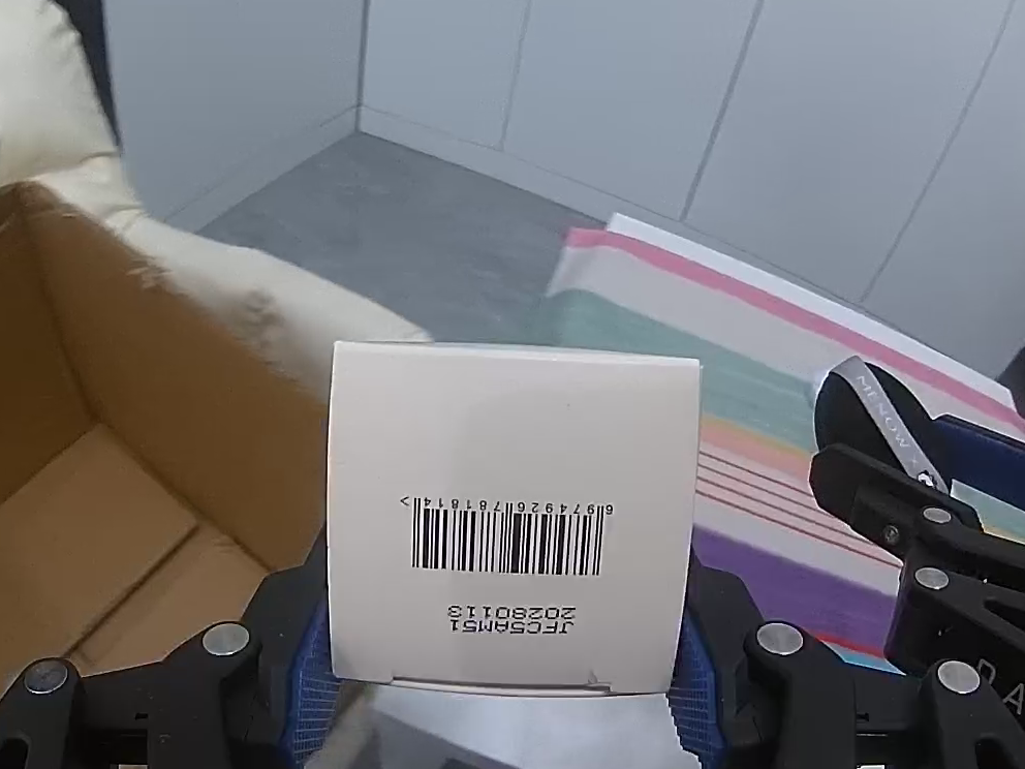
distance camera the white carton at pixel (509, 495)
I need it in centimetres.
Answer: Depth: 8.5 centimetres.
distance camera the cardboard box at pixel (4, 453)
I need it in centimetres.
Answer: Depth: 35.0 centimetres.
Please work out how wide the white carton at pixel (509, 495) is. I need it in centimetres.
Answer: Around 5.1 centimetres, I'd say.
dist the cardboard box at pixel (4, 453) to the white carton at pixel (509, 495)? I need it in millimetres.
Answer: Roughly 444 millimetres in a straight line.
